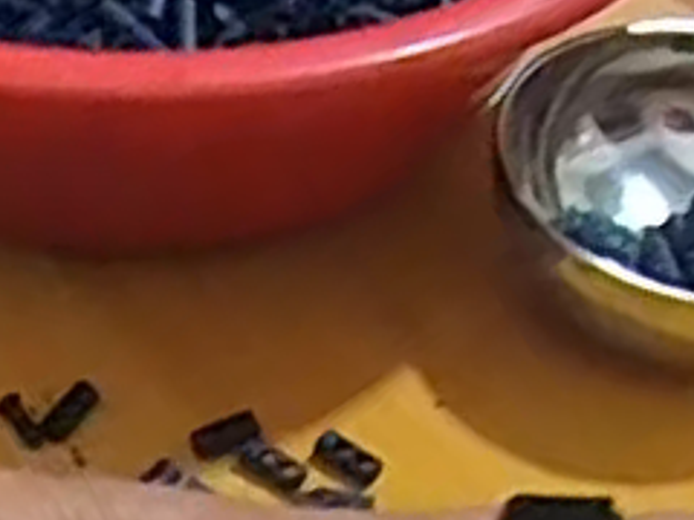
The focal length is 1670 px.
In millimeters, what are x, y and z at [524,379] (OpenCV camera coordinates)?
(50, 34, 477)

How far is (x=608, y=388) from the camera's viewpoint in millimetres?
482

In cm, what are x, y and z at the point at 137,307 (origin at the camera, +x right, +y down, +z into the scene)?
(-6.0, 1.3, 47.2)

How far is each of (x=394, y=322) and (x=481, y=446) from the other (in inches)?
1.73

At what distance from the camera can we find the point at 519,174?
0.475 meters

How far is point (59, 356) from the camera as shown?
46.2 cm

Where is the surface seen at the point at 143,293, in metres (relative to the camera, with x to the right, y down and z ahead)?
(-0.058, 0.009, 0.474)

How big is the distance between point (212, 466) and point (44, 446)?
0.046m

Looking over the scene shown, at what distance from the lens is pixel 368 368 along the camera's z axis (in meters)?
0.474

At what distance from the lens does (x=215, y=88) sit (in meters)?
0.390

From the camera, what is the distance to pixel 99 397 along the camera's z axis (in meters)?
0.456

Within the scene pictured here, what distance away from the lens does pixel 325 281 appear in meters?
0.480

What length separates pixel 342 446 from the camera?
0.448 meters

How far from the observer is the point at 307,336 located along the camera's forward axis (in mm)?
477
